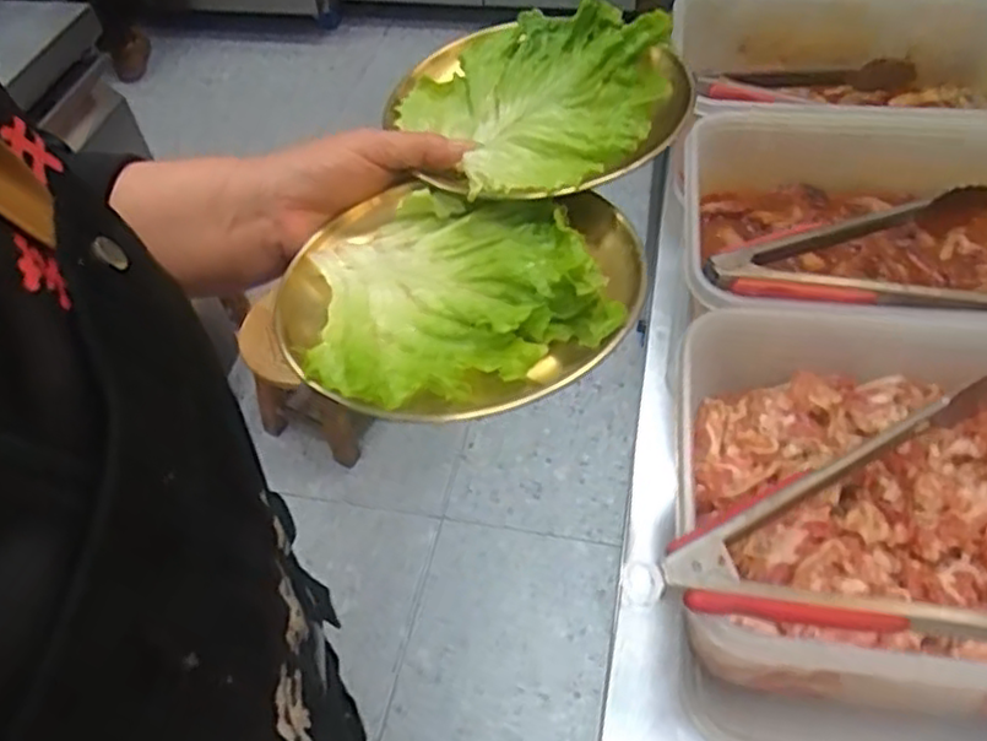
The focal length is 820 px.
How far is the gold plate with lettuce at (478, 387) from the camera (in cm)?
36.7
